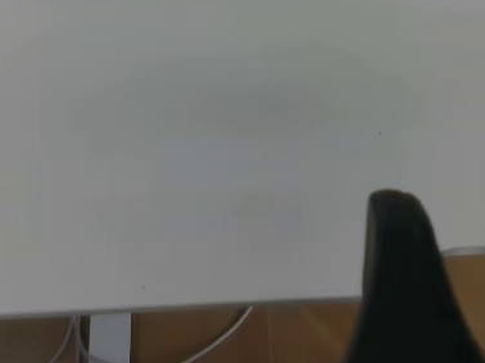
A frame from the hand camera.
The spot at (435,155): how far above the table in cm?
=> 0.0 cm
